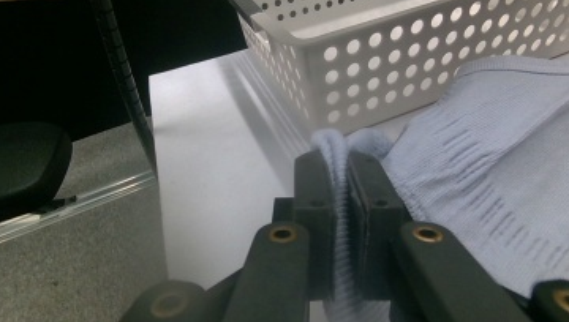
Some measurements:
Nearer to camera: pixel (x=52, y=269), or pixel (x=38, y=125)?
Pixel (x=38, y=125)
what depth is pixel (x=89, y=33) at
118.9cm
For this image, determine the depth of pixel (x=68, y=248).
117.3cm
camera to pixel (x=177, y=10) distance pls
108.8cm
